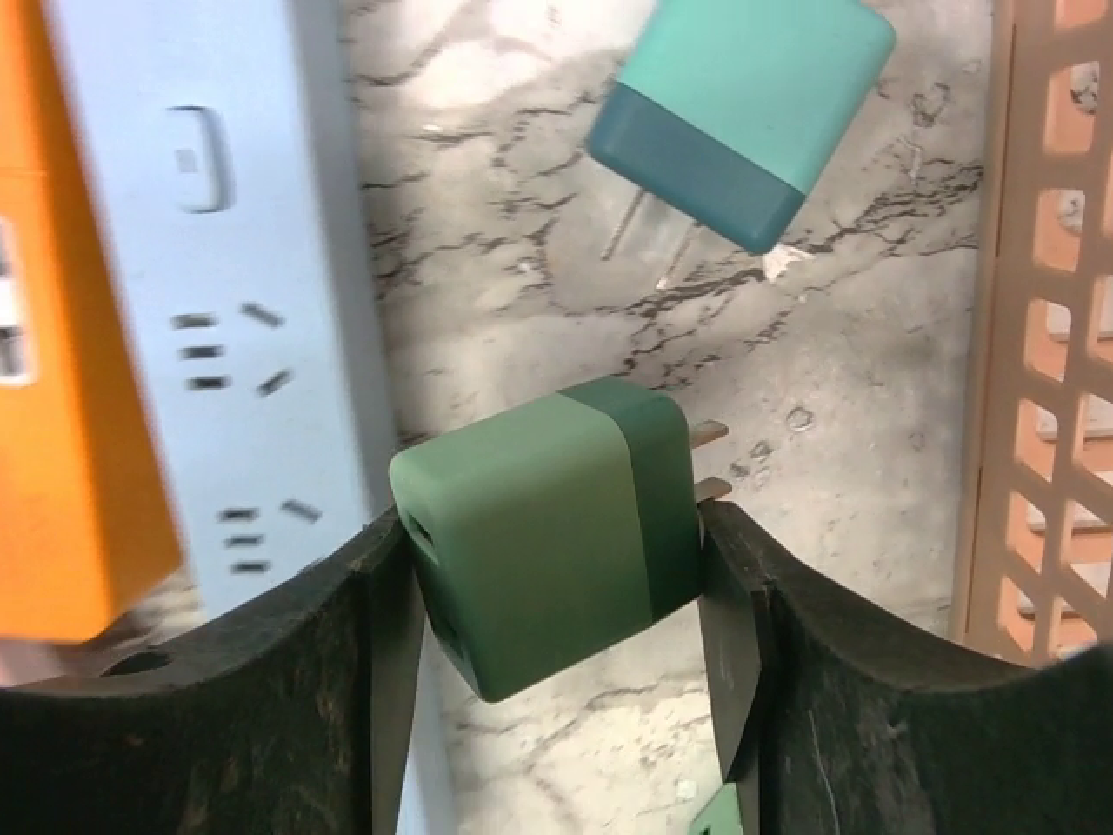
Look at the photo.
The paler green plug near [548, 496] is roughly 4.8 centimeters across.
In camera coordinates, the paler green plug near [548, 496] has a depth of 11.7 centimeters.
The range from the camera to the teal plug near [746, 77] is 13.1 centimeters.
